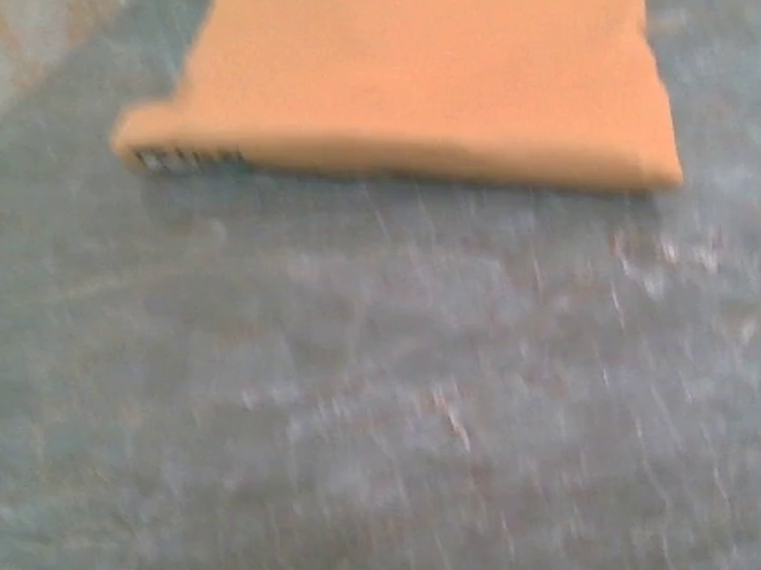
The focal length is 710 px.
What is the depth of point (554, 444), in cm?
19.9
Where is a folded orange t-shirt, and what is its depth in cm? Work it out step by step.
Location: (422, 57)
Opposite edges: (190, 56), (653, 56)
Size in the image = 653 - 190 = 463 px
True size ≈ 18.6 cm
Depth = focal length · true size / size in the image = 710 · 18.6 / 463 = 28.5 cm
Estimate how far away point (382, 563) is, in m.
0.18
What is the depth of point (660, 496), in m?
0.19
